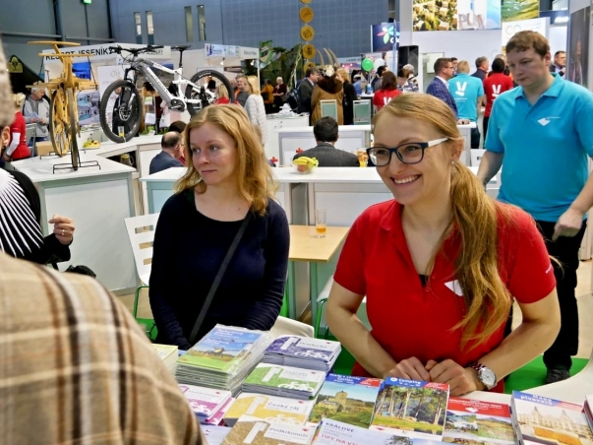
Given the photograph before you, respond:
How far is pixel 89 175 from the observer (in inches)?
176

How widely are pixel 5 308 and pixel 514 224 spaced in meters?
1.45

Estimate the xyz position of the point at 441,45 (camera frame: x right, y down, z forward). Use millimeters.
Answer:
(2325, -2841, 9765)

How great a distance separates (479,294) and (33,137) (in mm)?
8998

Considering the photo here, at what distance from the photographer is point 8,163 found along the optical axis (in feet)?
20.5

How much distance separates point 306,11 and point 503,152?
9.83 m

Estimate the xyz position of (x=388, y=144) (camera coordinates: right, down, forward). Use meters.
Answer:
(0.25, -0.21, 1.65)

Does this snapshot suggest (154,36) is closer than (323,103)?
No

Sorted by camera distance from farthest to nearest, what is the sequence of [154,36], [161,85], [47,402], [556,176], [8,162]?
1. [154,36]
2. [161,85]
3. [8,162]
4. [556,176]
5. [47,402]

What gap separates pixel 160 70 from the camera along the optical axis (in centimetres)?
856

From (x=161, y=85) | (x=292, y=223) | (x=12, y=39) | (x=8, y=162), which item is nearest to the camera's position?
(x=292, y=223)

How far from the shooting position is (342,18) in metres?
18.3

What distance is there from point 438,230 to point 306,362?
531 mm

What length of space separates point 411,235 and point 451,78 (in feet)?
22.3

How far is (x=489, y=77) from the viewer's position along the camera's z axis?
8339mm

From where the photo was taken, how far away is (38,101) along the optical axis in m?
10.3

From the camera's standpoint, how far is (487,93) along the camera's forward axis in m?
8.29

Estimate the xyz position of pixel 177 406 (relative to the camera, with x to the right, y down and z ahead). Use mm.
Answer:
(-107, 164, 535)

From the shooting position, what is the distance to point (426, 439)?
1.19 meters

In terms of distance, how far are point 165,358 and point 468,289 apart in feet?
2.63

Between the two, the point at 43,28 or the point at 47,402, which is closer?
the point at 47,402

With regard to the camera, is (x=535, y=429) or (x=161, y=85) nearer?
(x=535, y=429)

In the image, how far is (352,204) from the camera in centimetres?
399
